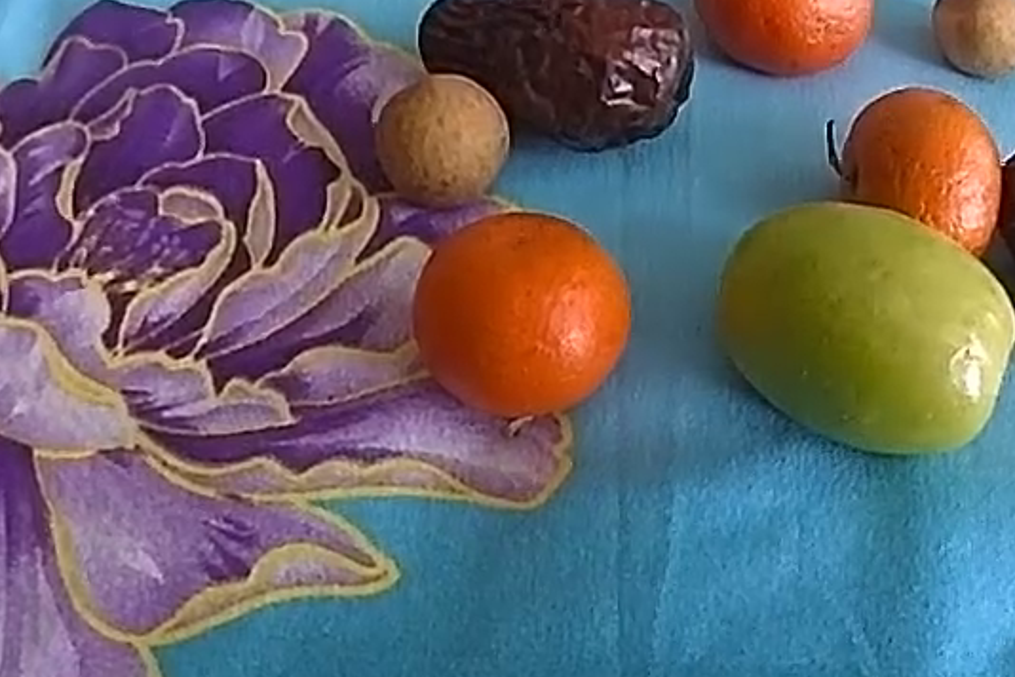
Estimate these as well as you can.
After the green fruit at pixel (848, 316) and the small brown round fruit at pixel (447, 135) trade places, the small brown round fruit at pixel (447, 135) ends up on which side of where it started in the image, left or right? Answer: right
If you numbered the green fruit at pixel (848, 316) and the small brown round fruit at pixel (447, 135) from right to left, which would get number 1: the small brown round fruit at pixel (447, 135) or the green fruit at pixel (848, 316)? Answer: the green fruit
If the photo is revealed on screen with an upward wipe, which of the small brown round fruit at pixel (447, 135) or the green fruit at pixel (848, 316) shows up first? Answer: the green fruit
